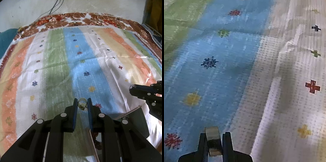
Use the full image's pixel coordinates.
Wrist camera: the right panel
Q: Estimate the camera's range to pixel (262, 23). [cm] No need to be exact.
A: 30cm.
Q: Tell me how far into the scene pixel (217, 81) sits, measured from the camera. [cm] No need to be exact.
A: 24cm.
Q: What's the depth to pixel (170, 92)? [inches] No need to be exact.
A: 9in.
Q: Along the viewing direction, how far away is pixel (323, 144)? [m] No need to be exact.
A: 0.20m.
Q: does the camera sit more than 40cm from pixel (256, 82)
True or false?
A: False.
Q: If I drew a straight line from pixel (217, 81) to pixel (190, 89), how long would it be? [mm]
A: 36mm.
